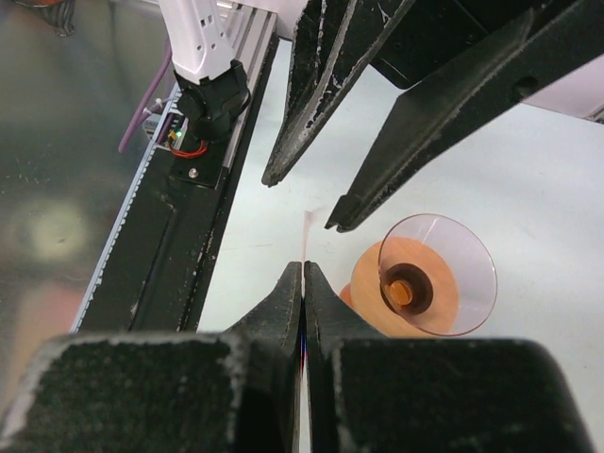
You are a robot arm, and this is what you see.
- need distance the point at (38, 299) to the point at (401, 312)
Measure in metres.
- I'd say 0.446 m.
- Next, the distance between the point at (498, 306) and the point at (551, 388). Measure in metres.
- It's about 0.602 m.
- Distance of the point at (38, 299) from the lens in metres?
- Somewhere near 0.463 m.
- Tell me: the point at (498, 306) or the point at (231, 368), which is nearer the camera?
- The point at (231, 368), it seems.
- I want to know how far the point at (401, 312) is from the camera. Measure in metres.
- Somewhere near 0.388 m.
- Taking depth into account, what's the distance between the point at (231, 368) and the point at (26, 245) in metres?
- 0.583 m or so.
